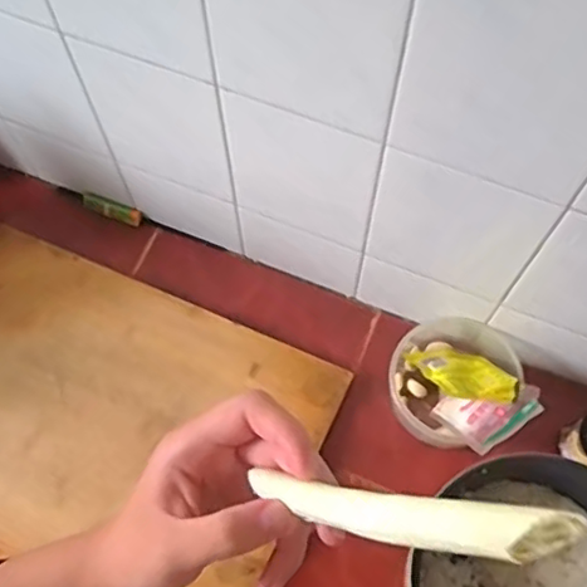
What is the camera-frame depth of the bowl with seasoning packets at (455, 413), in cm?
78.1
